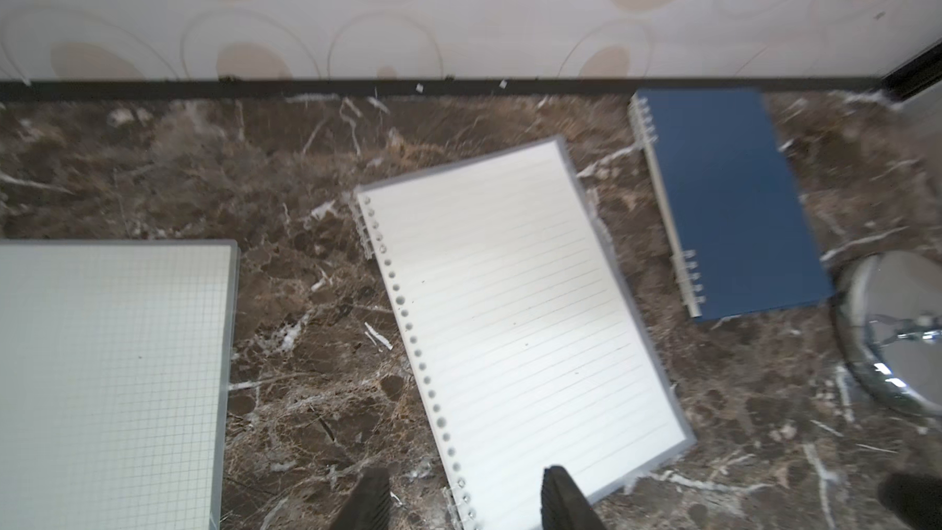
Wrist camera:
From the end effector fingertips to the small notebook near x=543, y=381 it is 7.2 inches.
I need to move sideways to line up with the white notebook near x=100, y=324, and the move is 9.0 inches left.
The approach-axis offset between the TCP and the white notebook near x=100, y=324 is 4.9 inches.
